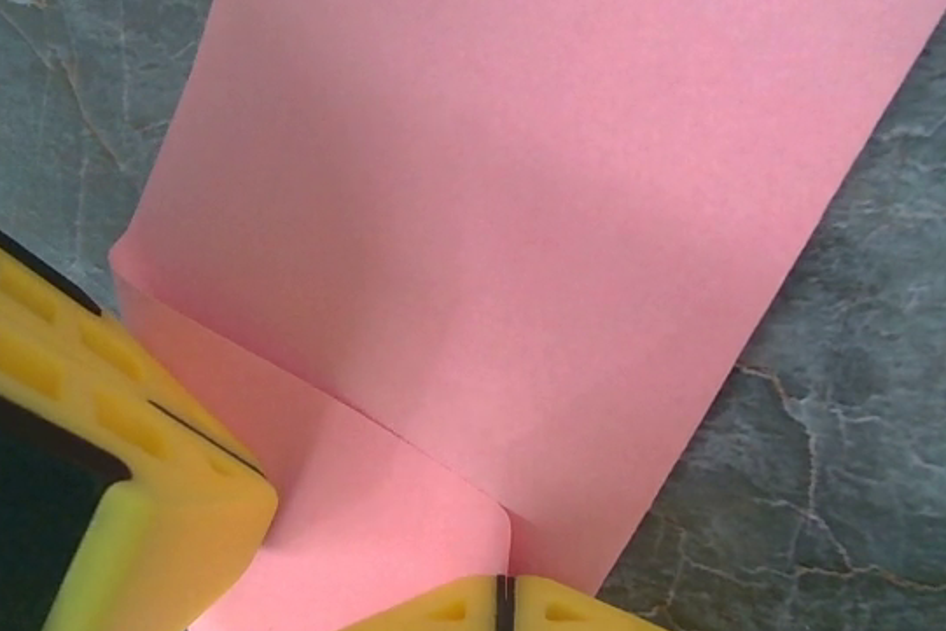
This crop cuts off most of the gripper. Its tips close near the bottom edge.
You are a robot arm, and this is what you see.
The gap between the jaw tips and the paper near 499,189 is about 0.058 m.
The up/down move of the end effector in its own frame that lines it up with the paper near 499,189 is 0.052 m up.
